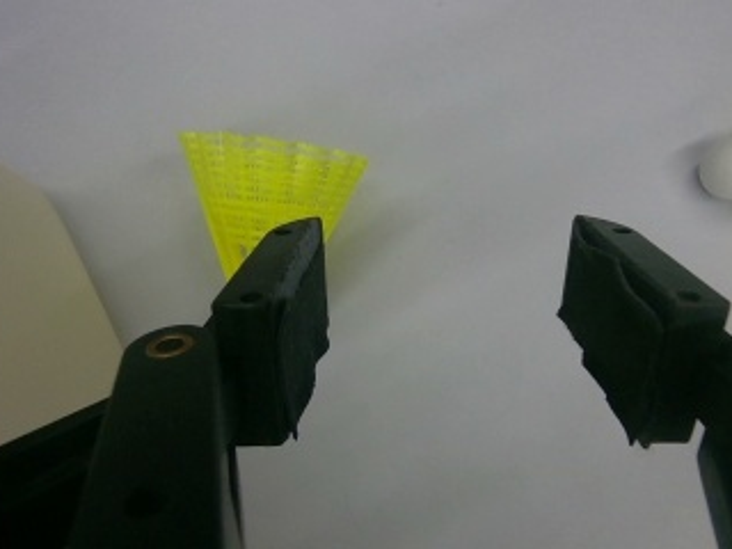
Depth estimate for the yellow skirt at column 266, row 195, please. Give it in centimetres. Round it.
16

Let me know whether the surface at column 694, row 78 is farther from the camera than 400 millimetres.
no

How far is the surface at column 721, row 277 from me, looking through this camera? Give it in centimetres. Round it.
20

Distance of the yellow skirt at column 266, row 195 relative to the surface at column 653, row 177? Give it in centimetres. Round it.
17

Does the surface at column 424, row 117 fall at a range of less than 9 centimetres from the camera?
no

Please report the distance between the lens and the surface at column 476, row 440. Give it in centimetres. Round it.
19

